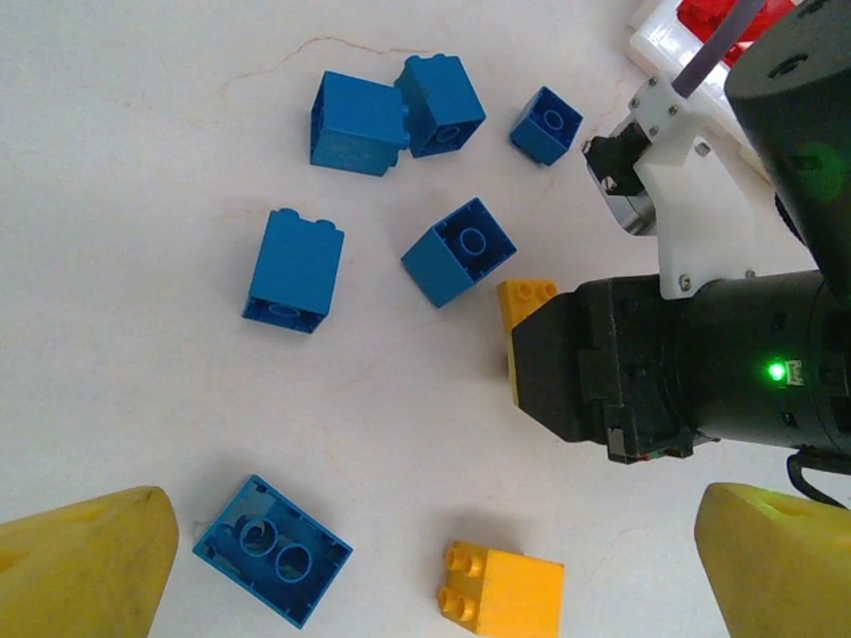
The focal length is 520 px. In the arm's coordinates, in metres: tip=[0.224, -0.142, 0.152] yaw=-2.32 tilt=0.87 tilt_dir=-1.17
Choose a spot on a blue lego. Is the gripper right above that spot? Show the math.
Blue lego: at (263, 544)
Where the gripper would land: (301, 503)
Offset right in the image ≈ -0.012 m
Offset up in the image ≈ -0.014 m
Image right, in the arm's axes = (cos(yaw), sin(yaw)) = (cos(-2.32), sin(-2.32)) = (-0.681, -0.732)
Image up, in the arm's axes = (-sin(yaw), cos(yaw)) = (0.732, -0.681)
Move = offset right × image right + offset up × image up = -0.012 × (-0.681, -0.732) + (-0.014) × (0.732, -0.681) = (-0.002, 0.018) m
Goal = tip + move = (0.224, -0.142) + (-0.002, 0.018) = (0.222, -0.124) m
Distance to move = √((-0.002)² + 0.018²) = 0.018 m
Lined up (within 0.02 m)? 0.018 < 0.02, so yes
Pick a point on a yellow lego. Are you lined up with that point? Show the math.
Yellow lego: at (500, 594)
Where the gripper would land: (301, 503)
Offset right in the image ≈ 0.079 m
Offset up in the image ≈ -0.035 m
Image right, in the arm's axes = (cos(yaw), sin(yaw)) = (cos(-2.32), sin(-2.32)) = (-0.681, -0.732)
Image up, in the arm's axes = (-sin(yaw), cos(yaw)) = (0.732, -0.681)
Move = offset right × image right + offset up × image up = 0.079 × (-0.681, -0.732) + (-0.035) × (0.732, -0.681) = (-0.079, -0.034) m
Goal = tip + move = (0.224, -0.142) + (-0.079, -0.034) = (0.145, -0.176) m
Distance to move = √((-0.079)² + (-0.034)²) = 0.086 m
Lined up (within 0.02 m)? 0.086 ≥ 0.02, so no
